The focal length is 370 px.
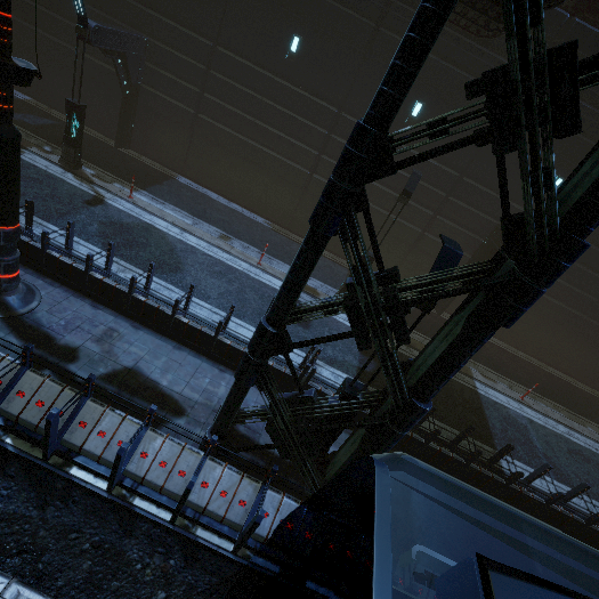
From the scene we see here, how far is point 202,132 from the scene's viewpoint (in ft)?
56.8

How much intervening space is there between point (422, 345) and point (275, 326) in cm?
1116

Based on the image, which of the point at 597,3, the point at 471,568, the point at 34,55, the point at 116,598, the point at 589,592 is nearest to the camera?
the point at 471,568

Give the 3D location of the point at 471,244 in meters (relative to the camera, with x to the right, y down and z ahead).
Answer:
(8.04, -2.53, 17.21)

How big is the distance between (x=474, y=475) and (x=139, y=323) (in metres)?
9.65

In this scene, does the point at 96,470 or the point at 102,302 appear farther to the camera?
the point at 102,302

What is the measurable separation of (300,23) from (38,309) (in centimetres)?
1435

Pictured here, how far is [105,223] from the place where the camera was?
1245 centimetres

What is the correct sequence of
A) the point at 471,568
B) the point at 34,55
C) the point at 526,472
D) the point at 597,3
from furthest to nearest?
the point at 34,55 > the point at 597,3 > the point at 526,472 > the point at 471,568

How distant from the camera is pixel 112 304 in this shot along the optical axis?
9.39 meters

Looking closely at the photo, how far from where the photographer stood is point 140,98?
1715 centimetres

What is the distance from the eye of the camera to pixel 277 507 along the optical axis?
658 cm

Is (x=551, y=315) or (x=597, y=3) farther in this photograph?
(x=551, y=315)

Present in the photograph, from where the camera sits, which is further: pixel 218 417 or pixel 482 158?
pixel 482 158

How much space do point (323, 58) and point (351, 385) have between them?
1412 cm

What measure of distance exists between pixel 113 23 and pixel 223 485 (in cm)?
1923

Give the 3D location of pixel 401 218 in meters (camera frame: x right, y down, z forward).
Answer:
(4.83, -3.83, 17.51)

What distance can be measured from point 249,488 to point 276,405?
5.52 ft

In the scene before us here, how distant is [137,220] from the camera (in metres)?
13.4

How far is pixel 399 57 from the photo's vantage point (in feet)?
12.3

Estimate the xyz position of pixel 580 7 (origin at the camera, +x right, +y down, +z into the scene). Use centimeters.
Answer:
(991, -1030, 1317)

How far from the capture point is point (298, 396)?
7180 mm

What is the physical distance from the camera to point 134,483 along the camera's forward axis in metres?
6.30
